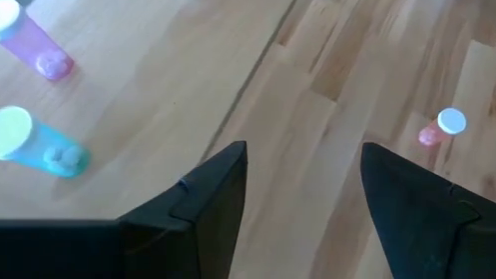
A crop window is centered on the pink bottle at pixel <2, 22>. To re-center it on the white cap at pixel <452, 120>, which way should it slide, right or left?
right
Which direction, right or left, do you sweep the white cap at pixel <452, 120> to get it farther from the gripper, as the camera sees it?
right
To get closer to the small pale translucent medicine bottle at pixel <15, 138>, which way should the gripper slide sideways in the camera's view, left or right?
left
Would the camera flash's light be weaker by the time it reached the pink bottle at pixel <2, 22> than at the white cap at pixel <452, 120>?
no
